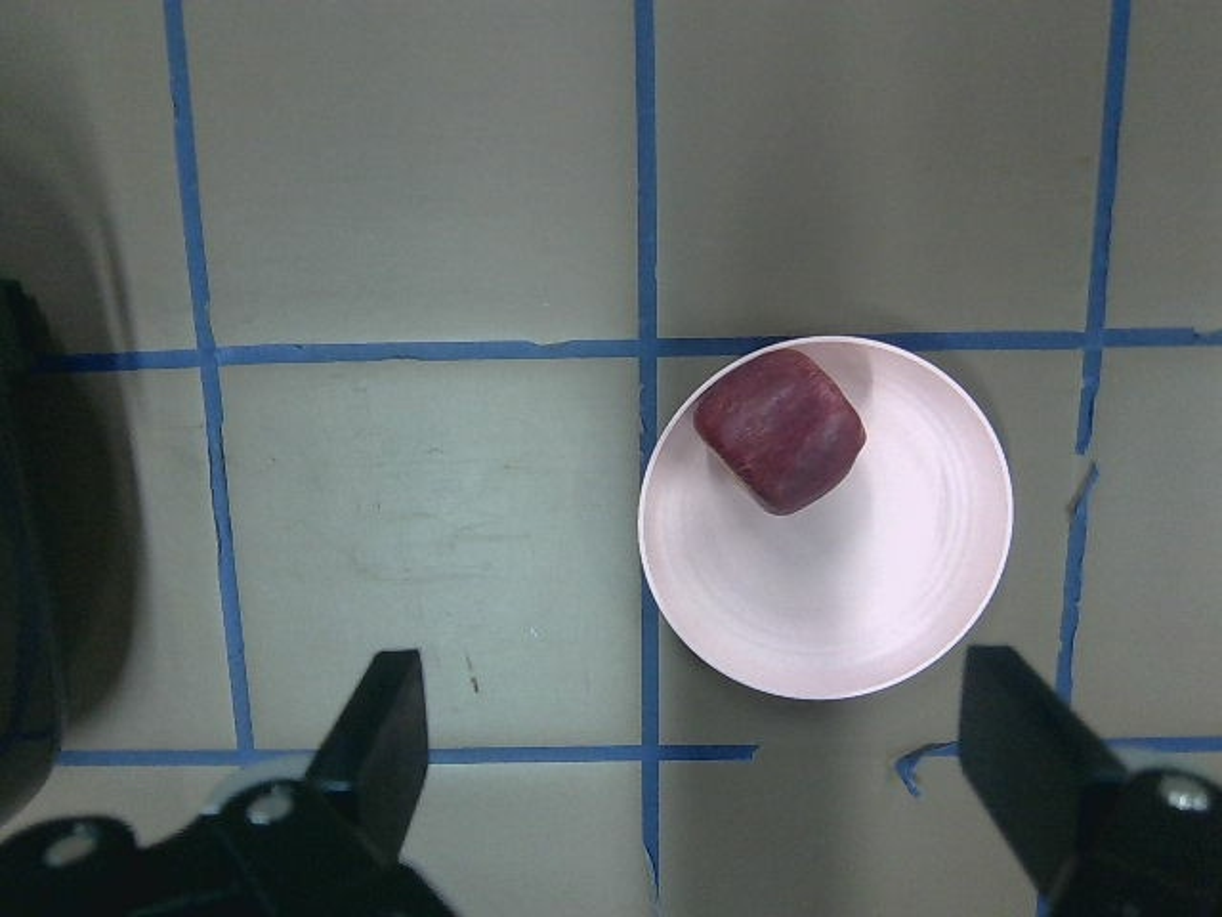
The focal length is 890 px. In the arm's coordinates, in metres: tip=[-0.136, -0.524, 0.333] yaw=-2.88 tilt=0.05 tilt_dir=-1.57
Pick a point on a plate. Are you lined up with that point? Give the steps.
Plate: pixel (833, 600)
Going straight down, the gripper lands at: (654, 428)
Gap right in the picture ≈ 0.099 m
Gap up in the picture ≈ -0.100 m
Picture right, in the arm's axes = (cos(yaw), sin(yaw)) = (cos(-2.88), sin(-2.88)) = (-0.966, -0.259)
Picture up, in the arm's axes = (-sin(yaw), cos(yaw)) = (0.259, -0.966)
Move = gap right × picture right + gap up × picture up = 0.099 × (-0.966, -0.259) + (-0.100) × (0.259, -0.966) = (-0.122, 0.071) m
New position = tip + move = (-0.136, -0.524) + (-0.122, 0.071) = (-0.258, -0.453) m
Distance to move = √((-0.122)² + 0.071²) = 0.141 m
Lined up (within 0.02 m)? 0.141 ≥ 0.02, so no
